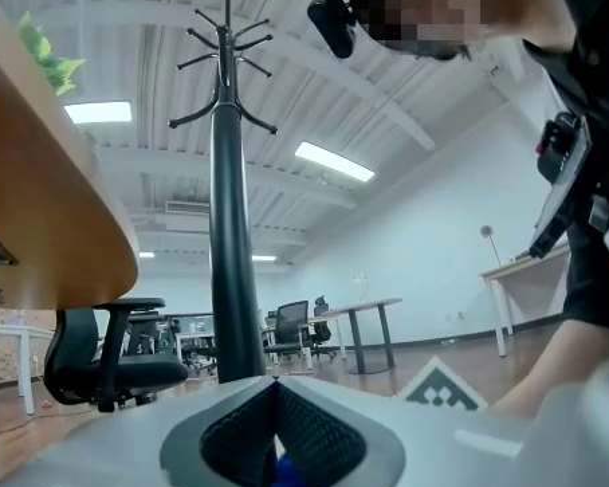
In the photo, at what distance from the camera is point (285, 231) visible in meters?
4.979

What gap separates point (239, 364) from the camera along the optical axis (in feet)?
0.551

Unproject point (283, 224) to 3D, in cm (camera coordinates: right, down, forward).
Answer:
(-48.1, -44.9, 480.3)

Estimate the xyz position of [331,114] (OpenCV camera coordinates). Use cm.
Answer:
(38.6, -165.6, 247.3)

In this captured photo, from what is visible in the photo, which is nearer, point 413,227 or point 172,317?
point 413,227

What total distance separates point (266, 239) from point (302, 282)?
1.514 metres

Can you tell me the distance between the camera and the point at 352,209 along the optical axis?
4.143m

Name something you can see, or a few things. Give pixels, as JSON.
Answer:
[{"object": "hooks", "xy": [223, 39]}]

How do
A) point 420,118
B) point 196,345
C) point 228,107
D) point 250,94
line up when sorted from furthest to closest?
point 196,345
point 420,118
point 250,94
point 228,107

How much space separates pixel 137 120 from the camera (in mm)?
1715

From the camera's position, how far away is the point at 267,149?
9.048 ft

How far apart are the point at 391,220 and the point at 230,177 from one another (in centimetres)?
359.2

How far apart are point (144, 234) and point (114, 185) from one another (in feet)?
3.638

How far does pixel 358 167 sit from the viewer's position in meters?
2.580

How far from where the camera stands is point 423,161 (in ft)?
9.863

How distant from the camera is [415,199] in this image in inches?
123.17

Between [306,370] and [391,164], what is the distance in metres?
3.666

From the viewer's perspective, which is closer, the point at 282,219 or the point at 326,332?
the point at 326,332
